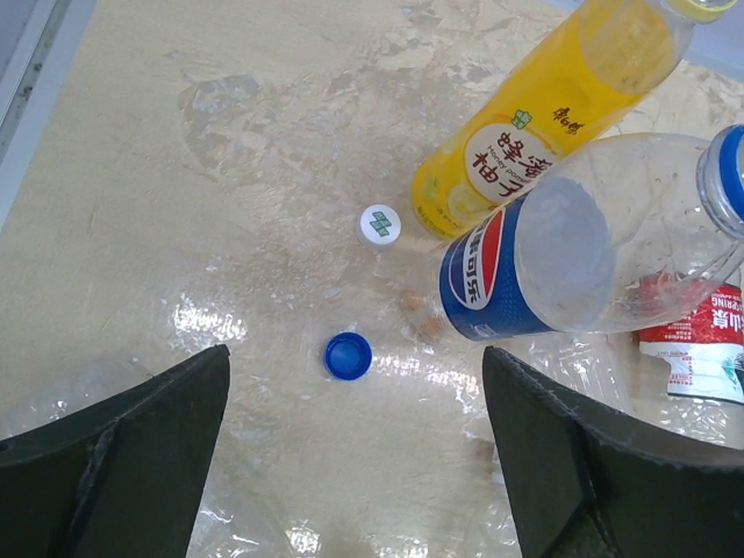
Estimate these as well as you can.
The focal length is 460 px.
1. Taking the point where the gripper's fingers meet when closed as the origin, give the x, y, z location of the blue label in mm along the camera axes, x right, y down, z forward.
56, -15, 61
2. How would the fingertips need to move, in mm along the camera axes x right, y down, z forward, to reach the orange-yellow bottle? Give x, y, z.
93, -108, 13
